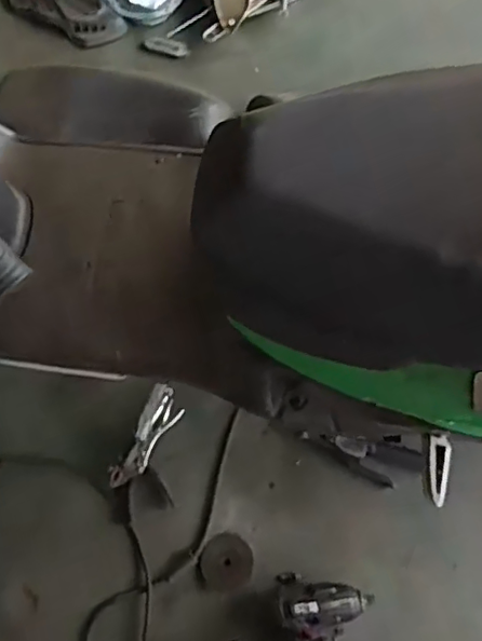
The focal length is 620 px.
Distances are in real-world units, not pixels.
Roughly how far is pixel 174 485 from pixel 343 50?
1.188m

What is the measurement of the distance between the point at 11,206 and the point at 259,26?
3.012 ft

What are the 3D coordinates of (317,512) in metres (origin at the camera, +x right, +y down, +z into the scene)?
(0.142, 0.359, 1.252)

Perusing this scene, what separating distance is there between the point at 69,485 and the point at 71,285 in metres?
0.454

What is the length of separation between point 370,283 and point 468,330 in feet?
0.362

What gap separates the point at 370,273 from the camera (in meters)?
0.625

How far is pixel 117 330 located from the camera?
103.5 cm

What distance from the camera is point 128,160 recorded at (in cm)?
109.2

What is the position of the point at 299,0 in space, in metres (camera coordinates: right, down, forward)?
(0.160, -0.866, 1.607)

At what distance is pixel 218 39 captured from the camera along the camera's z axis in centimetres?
159.3

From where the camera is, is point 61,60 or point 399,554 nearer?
point 399,554

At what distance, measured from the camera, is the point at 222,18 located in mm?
1574

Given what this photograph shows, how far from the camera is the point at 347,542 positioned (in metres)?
1.239

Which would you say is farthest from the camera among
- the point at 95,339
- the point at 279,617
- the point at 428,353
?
the point at 279,617

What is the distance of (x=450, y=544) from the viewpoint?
1.237 m

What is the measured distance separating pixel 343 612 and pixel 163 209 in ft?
2.529

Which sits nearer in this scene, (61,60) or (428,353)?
(428,353)

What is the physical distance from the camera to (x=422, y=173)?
0.586m

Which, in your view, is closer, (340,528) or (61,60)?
(340,528)

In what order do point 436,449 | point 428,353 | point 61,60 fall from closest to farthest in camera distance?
point 428,353 → point 436,449 → point 61,60

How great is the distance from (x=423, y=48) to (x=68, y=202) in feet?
3.585

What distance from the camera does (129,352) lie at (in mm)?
1026

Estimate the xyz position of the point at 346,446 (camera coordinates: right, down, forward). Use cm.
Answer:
(20.4, 24.1, 127.4)
